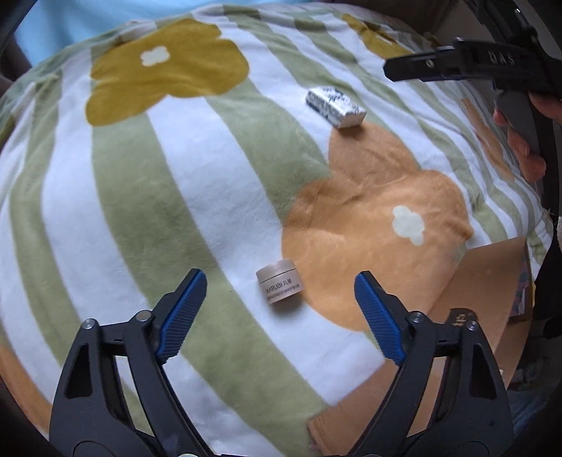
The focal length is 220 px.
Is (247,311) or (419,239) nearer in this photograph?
(247,311)

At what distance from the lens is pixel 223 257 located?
0.16 meters

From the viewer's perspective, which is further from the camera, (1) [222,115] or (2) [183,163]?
(1) [222,115]

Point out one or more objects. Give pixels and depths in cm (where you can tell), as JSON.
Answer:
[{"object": "striped flower blanket", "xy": [148, 197], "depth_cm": 14.2}, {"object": "small beige cosmetic jar", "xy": [280, 285], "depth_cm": 15.7}, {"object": "white tissue pack", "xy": [335, 105], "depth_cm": 21.3}, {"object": "brown cardboard box", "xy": [485, 281]}]

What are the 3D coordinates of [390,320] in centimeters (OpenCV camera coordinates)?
(4.1, 3.9, 6.9)

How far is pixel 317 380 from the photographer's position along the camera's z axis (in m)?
0.14

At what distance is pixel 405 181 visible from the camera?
0.23 meters

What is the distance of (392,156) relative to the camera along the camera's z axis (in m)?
0.23

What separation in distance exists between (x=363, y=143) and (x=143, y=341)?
25.1 centimetres

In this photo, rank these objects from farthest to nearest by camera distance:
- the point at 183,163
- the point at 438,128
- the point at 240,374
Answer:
1. the point at 438,128
2. the point at 183,163
3. the point at 240,374

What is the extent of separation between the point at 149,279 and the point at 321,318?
0.451ft

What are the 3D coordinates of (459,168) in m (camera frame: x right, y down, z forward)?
(0.281, -0.077, 0.252)

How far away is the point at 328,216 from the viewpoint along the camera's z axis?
19.1 centimetres

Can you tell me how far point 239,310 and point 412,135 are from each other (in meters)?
0.31

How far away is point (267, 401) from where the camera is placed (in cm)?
12.6

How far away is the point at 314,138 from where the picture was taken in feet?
0.67

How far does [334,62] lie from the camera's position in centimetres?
30.1

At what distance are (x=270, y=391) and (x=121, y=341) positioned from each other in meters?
0.13
